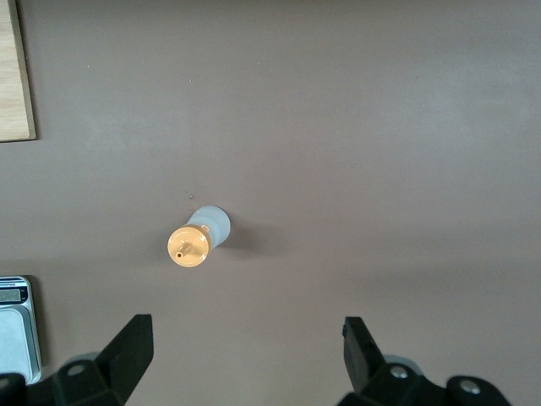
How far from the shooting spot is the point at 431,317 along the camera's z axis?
1.916 feet

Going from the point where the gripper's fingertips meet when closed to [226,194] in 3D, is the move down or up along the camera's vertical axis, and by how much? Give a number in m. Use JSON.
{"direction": "up", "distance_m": 0.076}

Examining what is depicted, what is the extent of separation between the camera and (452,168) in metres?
0.55

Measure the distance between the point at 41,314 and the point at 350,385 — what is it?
1.933 feet

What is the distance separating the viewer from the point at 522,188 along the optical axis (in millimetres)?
553

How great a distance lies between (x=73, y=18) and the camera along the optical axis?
1.768 ft

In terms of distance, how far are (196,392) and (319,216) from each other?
1.330 ft

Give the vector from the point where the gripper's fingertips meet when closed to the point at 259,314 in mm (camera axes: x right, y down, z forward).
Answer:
(-12, 139, 428)

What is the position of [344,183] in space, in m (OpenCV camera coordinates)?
(0.123, -0.035, 0.560)

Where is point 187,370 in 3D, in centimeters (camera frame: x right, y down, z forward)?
(-16.0, 31.2, 60.9)

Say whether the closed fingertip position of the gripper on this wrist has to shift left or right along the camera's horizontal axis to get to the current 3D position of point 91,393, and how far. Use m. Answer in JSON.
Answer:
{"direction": "left", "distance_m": 0.042}

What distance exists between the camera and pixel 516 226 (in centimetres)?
56.0

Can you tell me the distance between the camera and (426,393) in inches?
3.93

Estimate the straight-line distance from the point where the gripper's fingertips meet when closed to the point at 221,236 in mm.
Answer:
360

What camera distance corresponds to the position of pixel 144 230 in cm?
57.9

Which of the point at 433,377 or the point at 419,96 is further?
the point at 433,377

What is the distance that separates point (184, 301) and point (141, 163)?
25.7cm

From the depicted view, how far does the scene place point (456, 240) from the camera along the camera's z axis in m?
0.57

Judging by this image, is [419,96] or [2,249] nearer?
[419,96]

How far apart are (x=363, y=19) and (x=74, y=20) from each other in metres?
0.48

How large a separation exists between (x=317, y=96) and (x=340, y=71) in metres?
0.05

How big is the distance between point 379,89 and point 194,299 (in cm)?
48.6

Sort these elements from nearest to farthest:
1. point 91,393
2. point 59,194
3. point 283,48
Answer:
point 91,393
point 283,48
point 59,194

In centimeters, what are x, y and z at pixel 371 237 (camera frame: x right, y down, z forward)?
(17.2, 5.7, 56.9)

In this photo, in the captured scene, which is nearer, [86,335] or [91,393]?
[91,393]

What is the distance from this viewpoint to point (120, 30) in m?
0.54

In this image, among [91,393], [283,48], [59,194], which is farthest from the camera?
[59,194]
